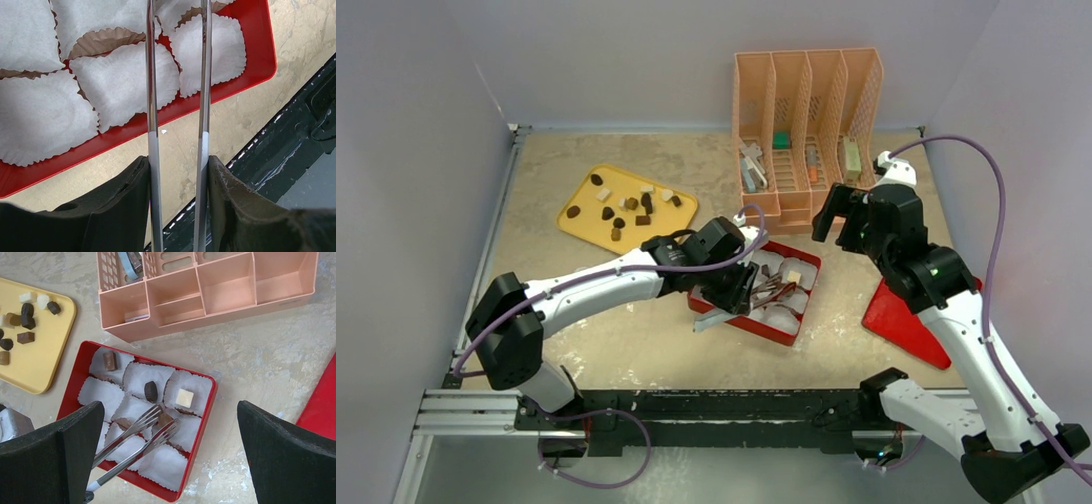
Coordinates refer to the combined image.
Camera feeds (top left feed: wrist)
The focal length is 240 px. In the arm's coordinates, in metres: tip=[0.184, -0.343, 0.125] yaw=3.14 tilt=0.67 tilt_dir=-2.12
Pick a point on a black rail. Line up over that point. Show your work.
Black rail: pixel (298, 129)
Where the gripper would land: (144, 119)
Offset right in the picture ~ 0.215 m
Offset up in the picture ~ -0.038 m
Picture right, in the arm's axes = (cos(yaw), sin(yaw)) = (cos(3.14), sin(3.14)) = (-1.000, 0.002)
Picture up, in the arm's axes = (-sin(yaw), cos(yaw)) = (-0.002, -1.000)
Move = offset right * picture right + offset up * picture up = 0.215 * (-1.000, 0.002) + (-0.038) * (-0.002, -1.000) = (-0.215, 0.038) m
New position = tip + move = (0.184, -0.343) + (-0.215, 0.038) = (-0.031, -0.305) m
Distance to move = sqrt((-0.215)**2 + 0.038**2) = 0.218 m
Lined up before the move (within 0.02 m)? 0.218 >= 0.02, so no
